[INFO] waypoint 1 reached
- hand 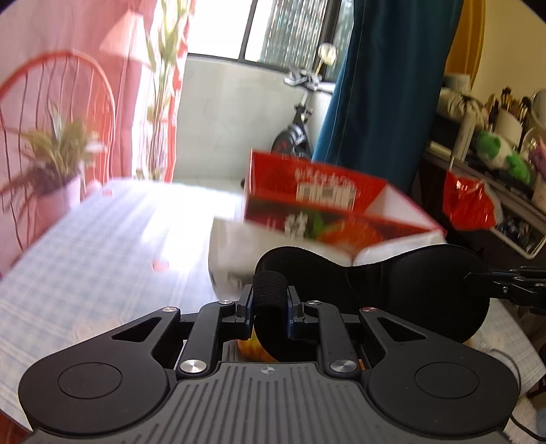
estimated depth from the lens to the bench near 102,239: 35 cm
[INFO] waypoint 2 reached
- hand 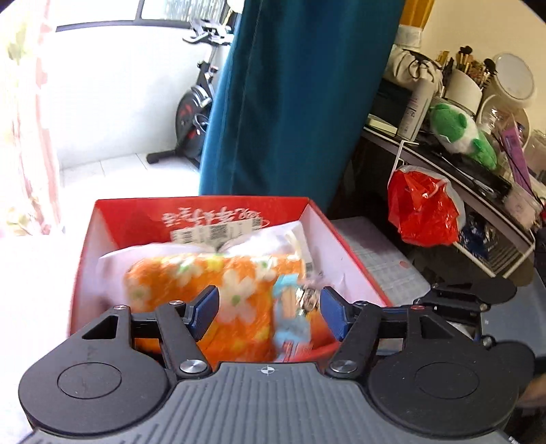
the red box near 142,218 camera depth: 30 cm
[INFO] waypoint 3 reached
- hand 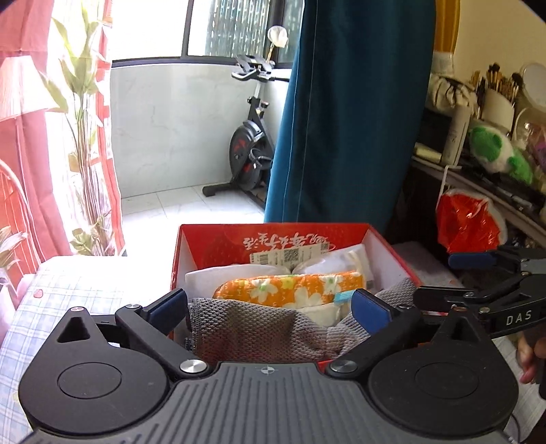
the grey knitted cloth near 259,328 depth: 23 cm
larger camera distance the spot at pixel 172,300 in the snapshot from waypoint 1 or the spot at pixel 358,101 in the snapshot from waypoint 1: the spot at pixel 358,101 in the snapshot from waypoint 1
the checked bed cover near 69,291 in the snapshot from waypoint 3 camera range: 35 cm
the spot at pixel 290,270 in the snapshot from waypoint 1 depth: 17 cm
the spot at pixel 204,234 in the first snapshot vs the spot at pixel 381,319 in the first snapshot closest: the spot at pixel 381,319 in the first snapshot
